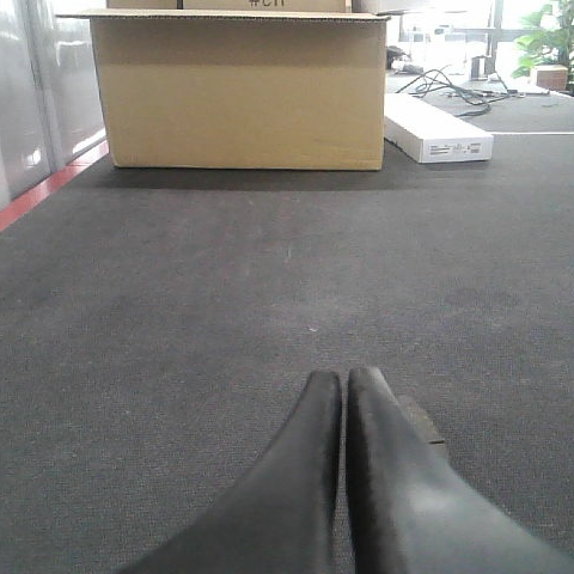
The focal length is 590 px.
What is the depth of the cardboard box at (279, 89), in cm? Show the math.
Physical size ~ 44.5 cm
Endpoints: (99, 86), (383, 92)
Size in pixels = sqrt((383 - 99)**2 + (92 - 86)**2) = 284 px
Distance = focal length * physical size / size in pixels = 590 * 44.5 / 284 = 92.4 cm
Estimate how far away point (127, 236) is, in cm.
71.4
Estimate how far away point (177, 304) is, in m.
0.546
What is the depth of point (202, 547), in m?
0.065
